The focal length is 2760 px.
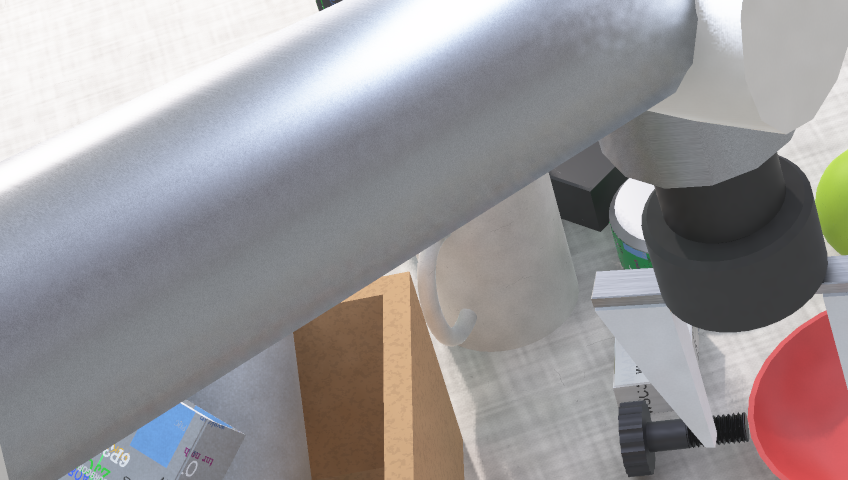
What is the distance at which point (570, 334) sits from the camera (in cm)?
150.5

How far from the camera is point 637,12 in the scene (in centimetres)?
88.5

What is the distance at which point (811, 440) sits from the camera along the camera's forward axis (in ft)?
4.558

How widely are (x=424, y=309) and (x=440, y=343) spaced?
79 millimetres

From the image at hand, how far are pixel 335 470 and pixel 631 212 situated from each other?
22.0 centimetres

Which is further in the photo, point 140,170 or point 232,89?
point 232,89

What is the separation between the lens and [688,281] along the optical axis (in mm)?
1043

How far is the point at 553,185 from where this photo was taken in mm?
1565

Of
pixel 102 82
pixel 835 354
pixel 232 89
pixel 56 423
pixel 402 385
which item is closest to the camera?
pixel 56 423

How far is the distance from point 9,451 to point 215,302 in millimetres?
81

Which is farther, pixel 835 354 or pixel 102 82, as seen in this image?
pixel 102 82

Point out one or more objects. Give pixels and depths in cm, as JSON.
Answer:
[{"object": "bolt", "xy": [666, 435], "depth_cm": 139.3}]

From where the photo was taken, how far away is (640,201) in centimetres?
152.1

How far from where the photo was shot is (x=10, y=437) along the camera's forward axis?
638 millimetres

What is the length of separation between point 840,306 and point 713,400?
1.226 feet

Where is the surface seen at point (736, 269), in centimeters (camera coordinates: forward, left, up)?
(103.1, -11.7, -1.1)

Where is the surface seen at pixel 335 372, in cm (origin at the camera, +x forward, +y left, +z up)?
(141.2, 4.5, -6.8)

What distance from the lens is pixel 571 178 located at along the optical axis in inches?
63.09
